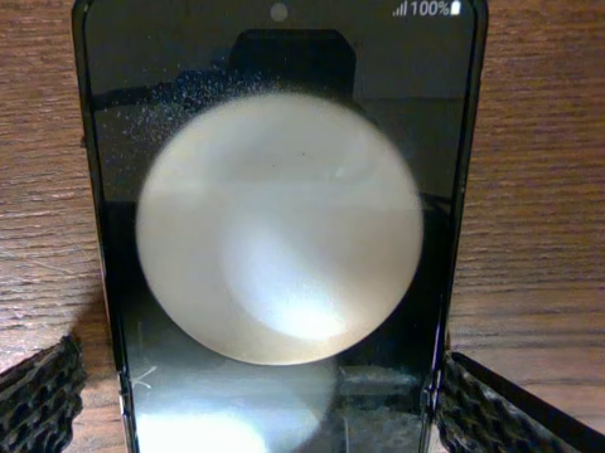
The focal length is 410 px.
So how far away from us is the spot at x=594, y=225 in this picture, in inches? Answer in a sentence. The estimated depth of the spot at x=594, y=225 from the camera is 3.8 inches.
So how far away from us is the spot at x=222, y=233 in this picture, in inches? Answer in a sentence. The estimated depth of the spot at x=222, y=233 from the camera is 3.2 inches.
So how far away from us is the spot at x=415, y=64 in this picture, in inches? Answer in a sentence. The estimated depth of the spot at x=415, y=64 from the camera is 3.1 inches.
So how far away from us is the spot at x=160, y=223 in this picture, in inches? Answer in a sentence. The estimated depth of the spot at x=160, y=223 from the camera is 3.2 inches.
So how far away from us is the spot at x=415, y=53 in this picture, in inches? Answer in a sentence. The estimated depth of the spot at x=415, y=53 from the camera is 3.1 inches.
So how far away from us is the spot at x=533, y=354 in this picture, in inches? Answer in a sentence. The estimated depth of the spot at x=533, y=354 from the camera is 4.1 inches.
